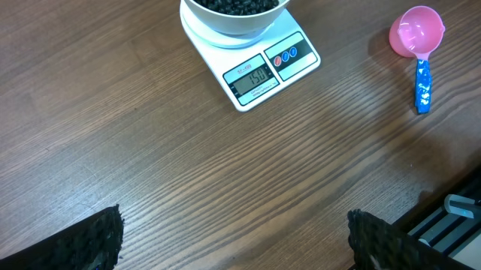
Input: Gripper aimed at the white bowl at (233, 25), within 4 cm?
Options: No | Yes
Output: No
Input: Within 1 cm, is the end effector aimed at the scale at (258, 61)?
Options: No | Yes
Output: No
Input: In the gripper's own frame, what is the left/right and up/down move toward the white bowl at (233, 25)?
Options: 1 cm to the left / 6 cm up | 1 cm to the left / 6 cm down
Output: 1 cm to the left / 6 cm up
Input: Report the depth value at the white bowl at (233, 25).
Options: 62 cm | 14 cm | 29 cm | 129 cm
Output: 29 cm
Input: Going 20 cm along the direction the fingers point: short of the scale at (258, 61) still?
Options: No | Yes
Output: Yes
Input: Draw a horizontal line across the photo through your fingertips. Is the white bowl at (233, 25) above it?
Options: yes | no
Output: yes
